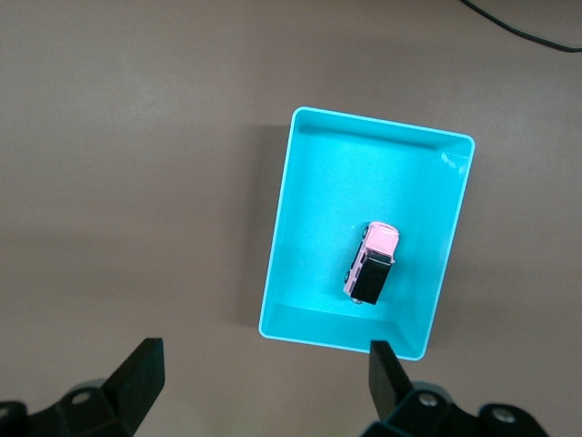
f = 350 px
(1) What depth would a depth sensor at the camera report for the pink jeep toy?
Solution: approx. 53.2 centimetres
